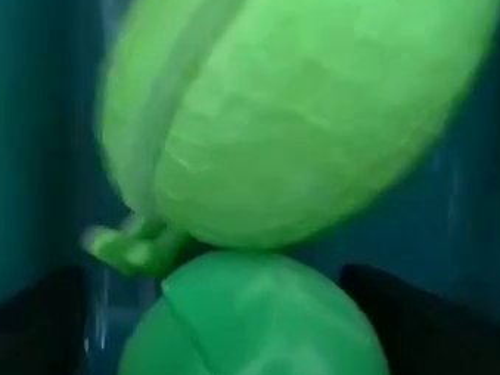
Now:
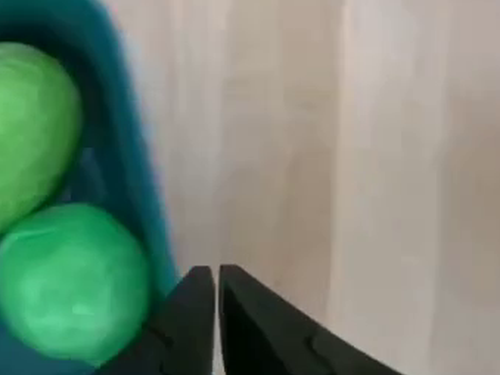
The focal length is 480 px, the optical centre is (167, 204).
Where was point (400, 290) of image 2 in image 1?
out of view
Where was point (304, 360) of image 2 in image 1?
on the gripper
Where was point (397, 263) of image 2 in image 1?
out of view
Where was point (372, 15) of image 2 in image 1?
out of view
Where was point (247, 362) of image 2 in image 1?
on the gripper
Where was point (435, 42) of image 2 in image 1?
out of view
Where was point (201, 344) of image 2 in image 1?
on the gripper
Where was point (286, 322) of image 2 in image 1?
on the gripper
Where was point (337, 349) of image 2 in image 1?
on the gripper
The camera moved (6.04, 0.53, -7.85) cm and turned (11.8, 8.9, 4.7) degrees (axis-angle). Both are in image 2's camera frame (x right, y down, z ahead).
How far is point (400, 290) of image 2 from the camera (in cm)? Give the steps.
Match in image 1: out of view, so can't triangulate
Depth ≈ 19.7 cm
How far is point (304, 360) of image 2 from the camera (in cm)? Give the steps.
Match in image 1: it moves with the camera, so can't triangulate
Depth ≈ 6.3 cm
